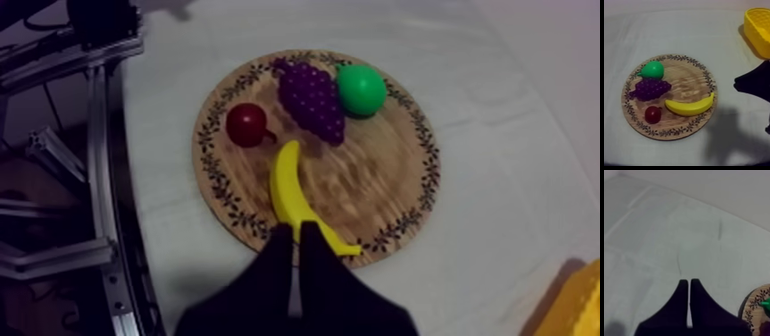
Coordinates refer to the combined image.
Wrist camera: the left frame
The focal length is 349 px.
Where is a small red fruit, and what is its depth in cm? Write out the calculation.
Location: (245, 124)
Edges: (240, 103), (253, 146)
Size in the image = √((253 − 240)² + (146 − 103)²) = 45 px
Physical size ≈ 5.1 cm
Distance = focal length × physical size ÷ size in the image = 349 × 5.1 ÷ 45 = 39.6 cm
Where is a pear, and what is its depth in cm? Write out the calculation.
Location: (362, 90)
Edges: (361, 64), (361, 117)
Size in the image = 117 − 64 = 53 px
Physical size ≈ 6.6 cm
Distance = focal length × physical size ÷ size in the image = 349 × 6.6 ÷ 53 = 43.5 cm
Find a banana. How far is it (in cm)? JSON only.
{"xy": [288, 192], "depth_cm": 34.5}
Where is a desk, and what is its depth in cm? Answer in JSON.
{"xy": [500, 134], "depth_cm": 47.4}
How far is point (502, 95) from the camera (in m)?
0.513
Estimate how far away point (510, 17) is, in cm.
54.2
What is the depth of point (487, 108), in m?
0.492
